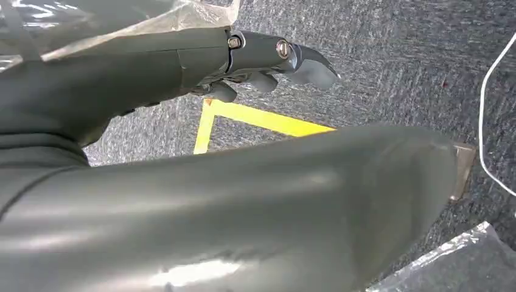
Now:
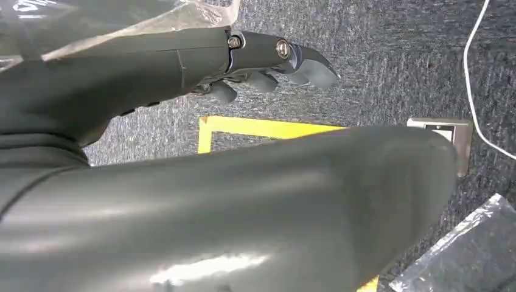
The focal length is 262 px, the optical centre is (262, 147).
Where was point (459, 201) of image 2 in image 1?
[447, 223]
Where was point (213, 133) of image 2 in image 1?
[215, 117]
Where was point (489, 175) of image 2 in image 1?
[482, 202]
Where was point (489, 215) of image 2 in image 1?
[474, 241]
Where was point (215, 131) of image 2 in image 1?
[217, 115]
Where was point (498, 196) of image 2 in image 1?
[486, 224]
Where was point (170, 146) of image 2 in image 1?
[171, 122]
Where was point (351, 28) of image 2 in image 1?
[372, 32]
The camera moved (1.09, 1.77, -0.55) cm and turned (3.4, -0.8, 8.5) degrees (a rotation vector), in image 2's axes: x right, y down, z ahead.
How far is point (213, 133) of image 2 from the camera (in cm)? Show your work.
In image 1: (215, 117)
Lens distortion: small
Corrected for the turn = (215, 117) rotated by (-3.4, 0.8, -8.5) degrees = (216, 140)
Disparity in y = 140 - 133 = 7 px, too small to triangulate
Estimated depth ~ 73.4 cm
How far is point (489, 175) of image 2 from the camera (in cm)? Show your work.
In image 1: (482, 202)
Lens distortion: small
Corrected for the turn = (482, 202) rotated by (-3.4, 0.8, -8.5) degrees = (498, 185)
Disparity in y = 185 - 175 = 10 px
Pixels from centre = 185 - 147 = 38 px
Depth = (focal length * move down - pixels from centre * move ahead) / disparity = (262 * 1.77 - 38 * (-0.55)) / 10 = (463.74 - (-20.9)) / 10 = 484.64 / 10 = 48.5 cm
